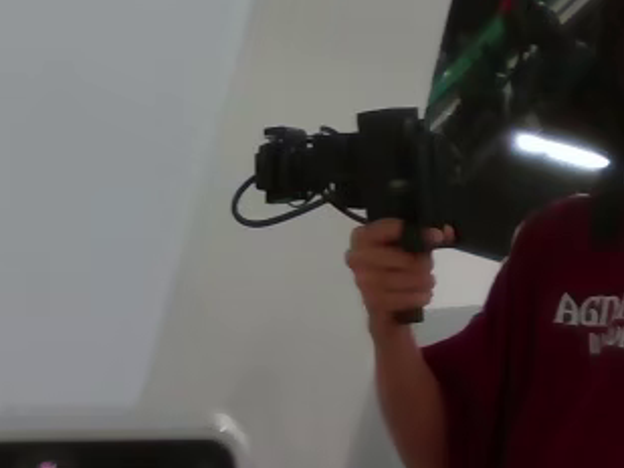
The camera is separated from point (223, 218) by 1.960 metres.
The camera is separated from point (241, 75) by 2.020 metres.
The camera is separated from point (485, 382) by 1.231 metres.
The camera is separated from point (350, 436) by 1.946 metres.
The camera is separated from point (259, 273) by 1.953 metres.
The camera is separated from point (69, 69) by 0.858 metres.
